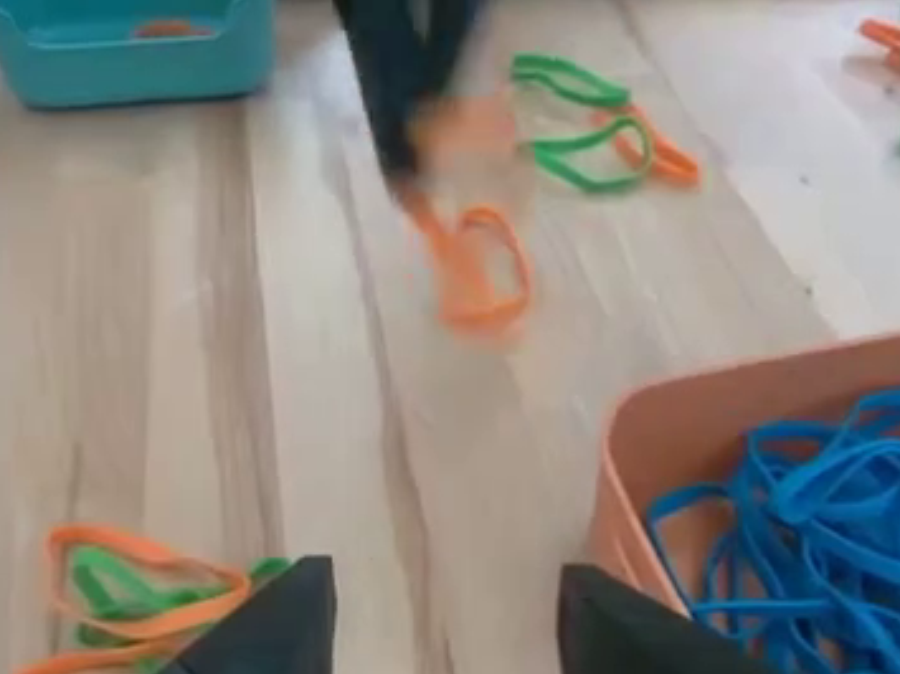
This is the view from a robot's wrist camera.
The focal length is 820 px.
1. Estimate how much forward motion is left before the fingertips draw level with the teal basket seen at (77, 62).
Close to 34.6 cm.
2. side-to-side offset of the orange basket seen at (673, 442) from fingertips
8.3 cm right, more or less.
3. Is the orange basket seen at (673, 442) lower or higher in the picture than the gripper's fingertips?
In the picture, the orange basket seen at (673, 442) appears higher than the gripper's fingertips.
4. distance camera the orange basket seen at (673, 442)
Maybe 26.2 cm.
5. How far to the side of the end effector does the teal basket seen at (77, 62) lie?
Maybe 15.9 cm left.
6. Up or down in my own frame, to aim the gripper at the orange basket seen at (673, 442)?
Go down.
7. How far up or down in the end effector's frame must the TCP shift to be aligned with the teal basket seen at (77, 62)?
Move the gripper 9.3 cm up.
